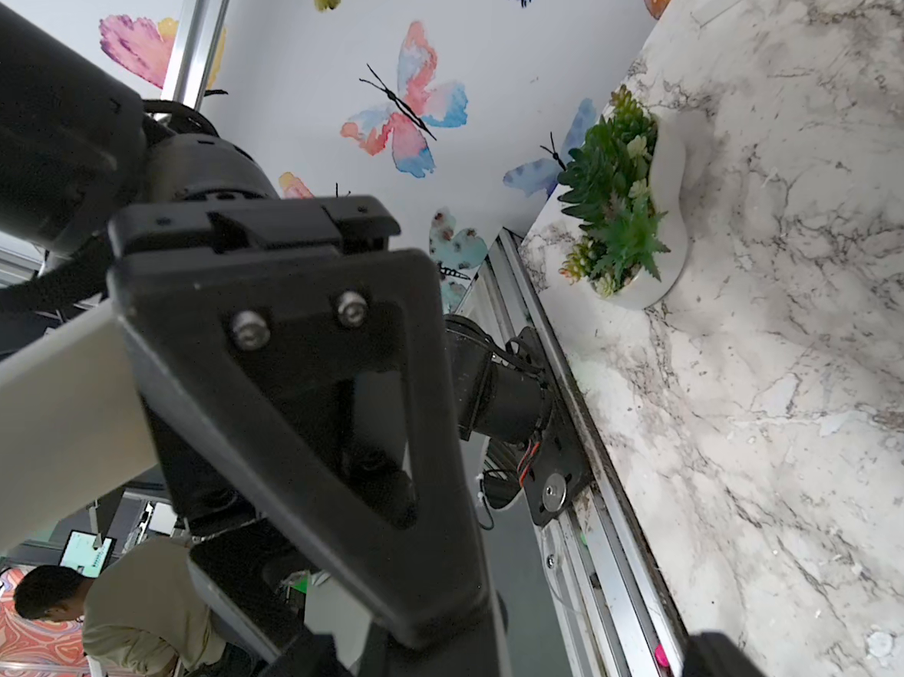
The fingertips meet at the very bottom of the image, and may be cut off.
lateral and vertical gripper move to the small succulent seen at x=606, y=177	Right 8.1 cm, up 3.8 cm
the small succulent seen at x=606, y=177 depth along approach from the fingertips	35.0 cm
